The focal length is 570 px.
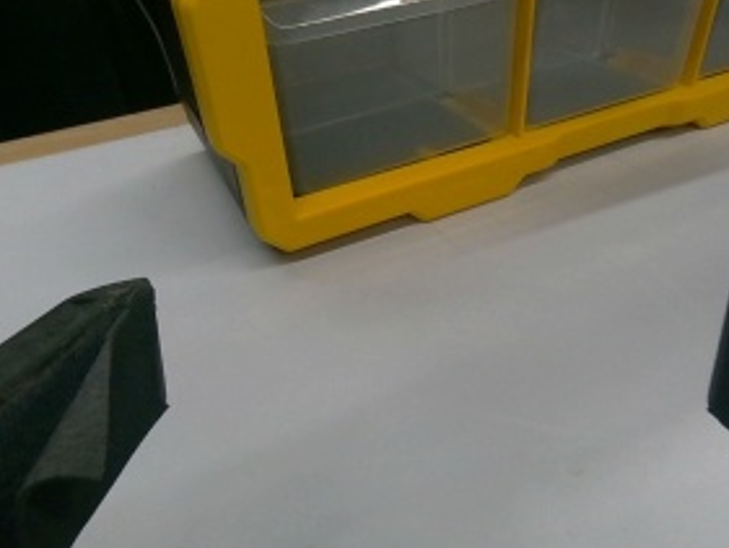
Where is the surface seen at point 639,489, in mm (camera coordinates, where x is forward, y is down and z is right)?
(152, 59, 76)

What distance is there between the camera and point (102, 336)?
7.6 centimetres

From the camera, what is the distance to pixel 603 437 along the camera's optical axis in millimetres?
167

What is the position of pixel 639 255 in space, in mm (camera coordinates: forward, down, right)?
(236, -8, 117)

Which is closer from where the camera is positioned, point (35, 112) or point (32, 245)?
point (32, 245)

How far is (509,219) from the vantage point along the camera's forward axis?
266 mm

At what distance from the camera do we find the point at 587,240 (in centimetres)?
24.8

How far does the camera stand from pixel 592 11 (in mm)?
260

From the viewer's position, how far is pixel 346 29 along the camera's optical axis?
7.97 inches

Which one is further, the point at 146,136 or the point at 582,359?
the point at 146,136

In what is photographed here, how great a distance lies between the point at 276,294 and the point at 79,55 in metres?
1.48

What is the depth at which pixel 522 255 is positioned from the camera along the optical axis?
242 mm

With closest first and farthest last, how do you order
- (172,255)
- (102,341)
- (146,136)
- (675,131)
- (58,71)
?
(102,341)
(172,255)
(675,131)
(146,136)
(58,71)

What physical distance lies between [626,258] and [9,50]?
62.52 inches

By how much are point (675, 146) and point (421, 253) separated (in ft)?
0.57

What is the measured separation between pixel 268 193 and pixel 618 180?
0.18 m

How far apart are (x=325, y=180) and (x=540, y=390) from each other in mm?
126

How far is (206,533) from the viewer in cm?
15.3

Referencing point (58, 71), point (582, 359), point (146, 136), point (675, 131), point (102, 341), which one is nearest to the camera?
point (102, 341)

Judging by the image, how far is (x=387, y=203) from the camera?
25.0 cm

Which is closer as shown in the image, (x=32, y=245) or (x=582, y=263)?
(x=582, y=263)

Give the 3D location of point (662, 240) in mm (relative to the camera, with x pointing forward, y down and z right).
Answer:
(243, -15, 132)

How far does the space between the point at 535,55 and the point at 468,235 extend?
0.09 metres
